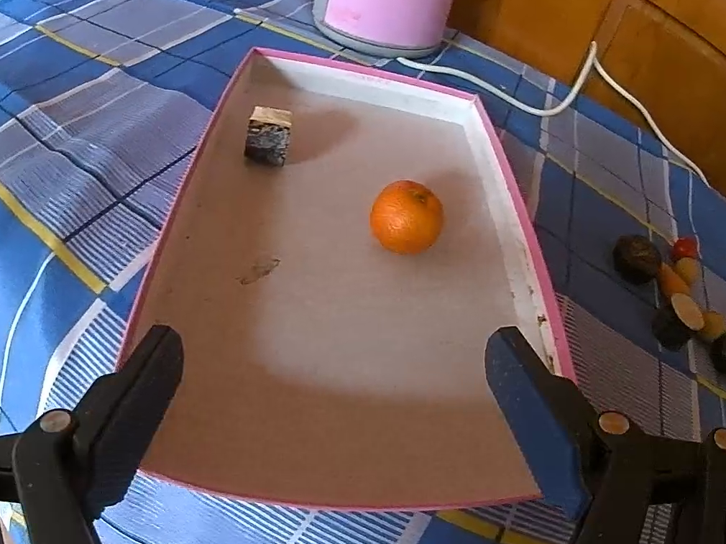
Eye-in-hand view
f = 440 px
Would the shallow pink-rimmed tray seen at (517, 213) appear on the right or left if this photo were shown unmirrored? Right
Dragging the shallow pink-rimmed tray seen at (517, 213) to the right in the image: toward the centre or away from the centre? Away from the centre
